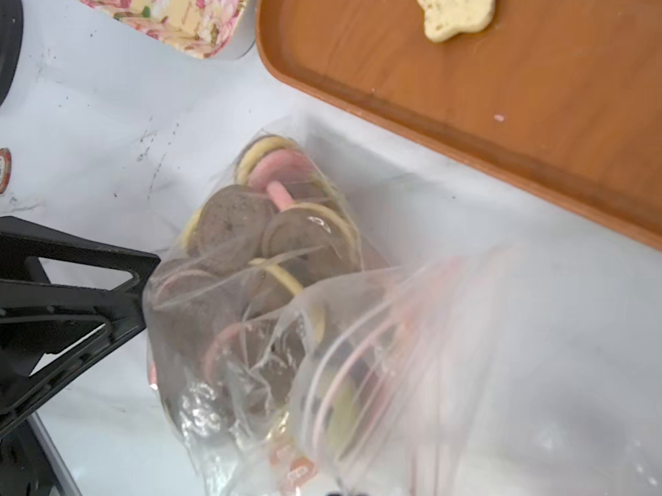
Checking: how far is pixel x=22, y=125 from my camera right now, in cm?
40.7 centimeters
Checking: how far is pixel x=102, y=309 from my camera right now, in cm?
17.5 centimeters
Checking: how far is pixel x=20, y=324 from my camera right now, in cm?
17.8 centimeters
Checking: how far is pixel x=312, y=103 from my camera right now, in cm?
19.9 centimeters
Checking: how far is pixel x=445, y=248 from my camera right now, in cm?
15.3 centimeters
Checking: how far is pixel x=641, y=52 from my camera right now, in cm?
12.2 centimeters
